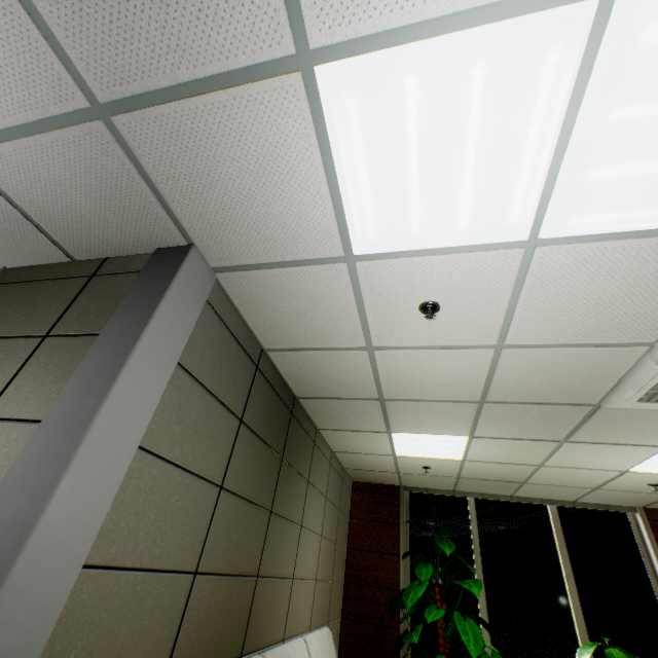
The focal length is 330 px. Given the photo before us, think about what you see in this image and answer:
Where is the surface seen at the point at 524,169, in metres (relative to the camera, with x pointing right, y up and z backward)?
(0.88, 0.72, -1.48)

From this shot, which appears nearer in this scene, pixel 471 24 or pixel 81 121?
pixel 471 24

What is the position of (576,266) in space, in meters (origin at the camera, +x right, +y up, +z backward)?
(1.40, 0.35, -1.87)

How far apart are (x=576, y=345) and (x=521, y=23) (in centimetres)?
213

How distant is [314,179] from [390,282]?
32.3 inches

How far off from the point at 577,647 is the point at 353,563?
3507mm

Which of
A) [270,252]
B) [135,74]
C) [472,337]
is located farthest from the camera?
[472,337]

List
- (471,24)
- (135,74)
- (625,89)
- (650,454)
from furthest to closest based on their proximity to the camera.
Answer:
1. (650,454)
2. (135,74)
3. (625,89)
4. (471,24)

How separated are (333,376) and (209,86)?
2495 millimetres

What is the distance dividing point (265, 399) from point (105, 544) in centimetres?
169

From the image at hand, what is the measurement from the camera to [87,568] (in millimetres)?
1405

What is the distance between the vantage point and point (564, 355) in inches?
99.6

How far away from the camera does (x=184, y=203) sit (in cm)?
187

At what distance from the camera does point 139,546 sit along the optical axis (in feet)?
5.46

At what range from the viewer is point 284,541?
11.2 feet

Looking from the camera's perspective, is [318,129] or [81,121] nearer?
[318,129]

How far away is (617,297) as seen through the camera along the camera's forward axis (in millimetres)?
2006

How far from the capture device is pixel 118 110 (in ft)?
4.99

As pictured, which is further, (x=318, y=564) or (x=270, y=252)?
(x=318, y=564)

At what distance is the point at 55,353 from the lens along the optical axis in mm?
1809

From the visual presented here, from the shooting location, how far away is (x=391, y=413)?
385 centimetres

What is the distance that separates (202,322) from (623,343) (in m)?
2.97

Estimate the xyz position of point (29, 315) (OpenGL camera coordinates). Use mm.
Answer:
(-1909, 88, -2096)
